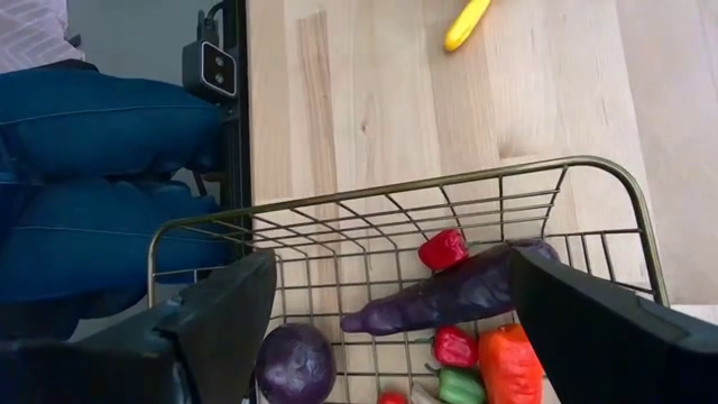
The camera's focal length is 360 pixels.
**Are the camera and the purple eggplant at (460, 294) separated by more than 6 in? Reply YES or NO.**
YES

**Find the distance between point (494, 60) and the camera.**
approximately 11.8 in

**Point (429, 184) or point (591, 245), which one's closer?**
point (429, 184)

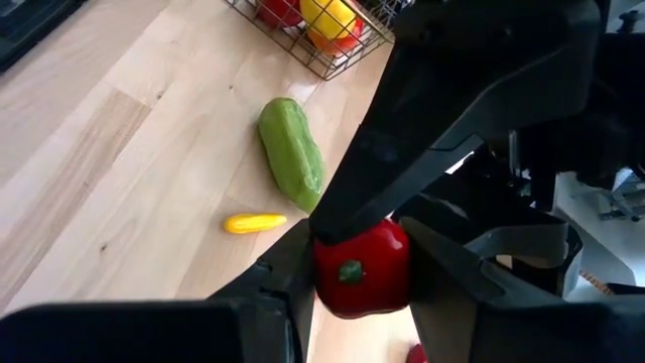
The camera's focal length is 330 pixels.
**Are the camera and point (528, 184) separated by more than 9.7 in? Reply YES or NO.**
NO

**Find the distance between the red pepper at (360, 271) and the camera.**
approximately 3.5 in

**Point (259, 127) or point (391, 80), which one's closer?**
point (391, 80)

